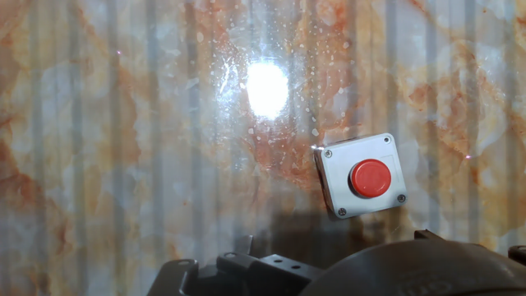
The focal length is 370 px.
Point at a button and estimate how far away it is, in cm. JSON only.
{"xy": [370, 173], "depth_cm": 33.5}
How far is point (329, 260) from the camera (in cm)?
43.2
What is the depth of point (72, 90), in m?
0.43
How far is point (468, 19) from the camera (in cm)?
42.6
